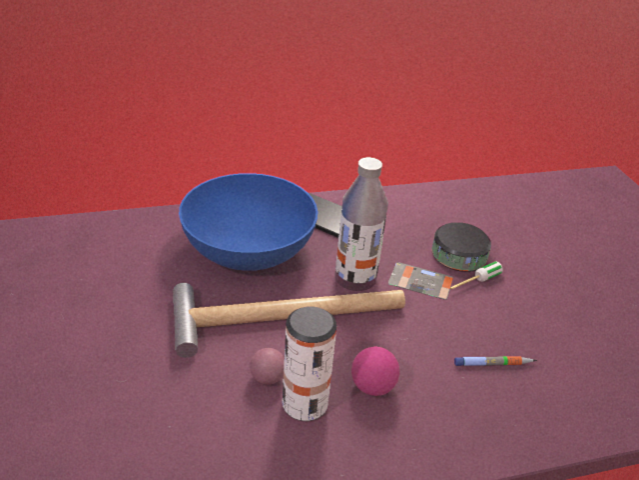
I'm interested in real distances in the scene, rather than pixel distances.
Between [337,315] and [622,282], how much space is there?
440 mm

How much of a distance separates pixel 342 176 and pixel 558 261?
161.9 cm

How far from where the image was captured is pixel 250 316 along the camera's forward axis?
0.86 meters

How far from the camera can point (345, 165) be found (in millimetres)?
2661

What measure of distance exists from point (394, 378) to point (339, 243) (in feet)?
0.73

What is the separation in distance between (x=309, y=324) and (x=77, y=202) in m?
1.86

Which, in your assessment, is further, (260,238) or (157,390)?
(260,238)

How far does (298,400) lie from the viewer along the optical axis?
0.73 m

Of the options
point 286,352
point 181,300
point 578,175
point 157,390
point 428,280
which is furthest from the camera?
point 578,175

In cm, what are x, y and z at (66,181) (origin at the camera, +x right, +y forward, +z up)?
(-92.9, 243.7, 21.4)

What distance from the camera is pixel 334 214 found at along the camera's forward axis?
1069 millimetres

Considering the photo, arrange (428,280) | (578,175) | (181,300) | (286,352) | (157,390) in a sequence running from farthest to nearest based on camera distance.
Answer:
(578,175)
(428,280)
(181,300)
(157,390)
(286,352)

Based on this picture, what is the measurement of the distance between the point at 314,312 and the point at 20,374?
363 mm

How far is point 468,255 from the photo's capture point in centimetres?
96.6

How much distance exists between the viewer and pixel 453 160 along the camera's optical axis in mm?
2751

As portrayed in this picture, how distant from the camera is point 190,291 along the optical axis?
2.884 ft

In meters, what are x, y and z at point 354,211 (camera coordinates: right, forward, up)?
(0.046, 0.860, 0.037)

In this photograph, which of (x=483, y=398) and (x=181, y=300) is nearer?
(x=483, y=398)

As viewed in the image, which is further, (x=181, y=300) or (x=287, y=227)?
(x=287, y=227)

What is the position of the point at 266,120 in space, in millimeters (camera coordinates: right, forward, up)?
(-235, 2923, 525)

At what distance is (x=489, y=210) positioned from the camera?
3.684ft

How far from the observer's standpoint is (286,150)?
8.939ft

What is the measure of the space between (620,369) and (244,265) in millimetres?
507
